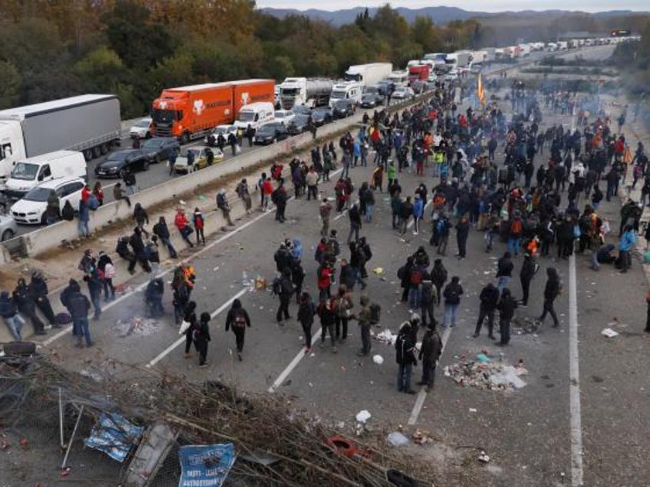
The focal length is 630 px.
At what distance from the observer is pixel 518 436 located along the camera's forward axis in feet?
31.9

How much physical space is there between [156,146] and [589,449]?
959 inches

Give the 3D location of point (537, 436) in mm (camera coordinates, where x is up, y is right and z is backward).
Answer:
(-2866, 3135, -9727)

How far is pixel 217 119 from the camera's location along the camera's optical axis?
36687 mm

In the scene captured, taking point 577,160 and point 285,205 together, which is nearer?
point 285,205

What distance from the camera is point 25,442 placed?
9023mm

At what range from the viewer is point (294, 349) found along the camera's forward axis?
12.3 meters

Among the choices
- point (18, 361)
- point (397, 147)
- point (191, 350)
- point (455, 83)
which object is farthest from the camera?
point (455, 83)

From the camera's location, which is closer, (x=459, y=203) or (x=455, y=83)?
(x=459, y=203)

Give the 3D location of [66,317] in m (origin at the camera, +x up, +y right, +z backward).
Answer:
(-1.56, -5.46, -12.99)

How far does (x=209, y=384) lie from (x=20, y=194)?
1550 cm

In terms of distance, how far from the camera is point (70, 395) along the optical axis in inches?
352

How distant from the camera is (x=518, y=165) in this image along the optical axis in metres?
25.1

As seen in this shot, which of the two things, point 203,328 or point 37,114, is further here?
point 37,114

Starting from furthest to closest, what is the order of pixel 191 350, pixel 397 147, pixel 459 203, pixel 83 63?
pixel 83 63 → pixel 397 147 → pixel 459 203 → pixel 191 350

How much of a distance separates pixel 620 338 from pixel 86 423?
10140 millimetres

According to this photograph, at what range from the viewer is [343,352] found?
12230 millimetres

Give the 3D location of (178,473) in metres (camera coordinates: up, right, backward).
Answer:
(-2.96, -1.89, -8.04)

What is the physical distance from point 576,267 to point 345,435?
35.3 feet

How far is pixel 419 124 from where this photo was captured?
34333mm

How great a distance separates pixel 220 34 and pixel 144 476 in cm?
6929

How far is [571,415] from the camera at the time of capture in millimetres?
10305

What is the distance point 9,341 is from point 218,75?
47.2 m
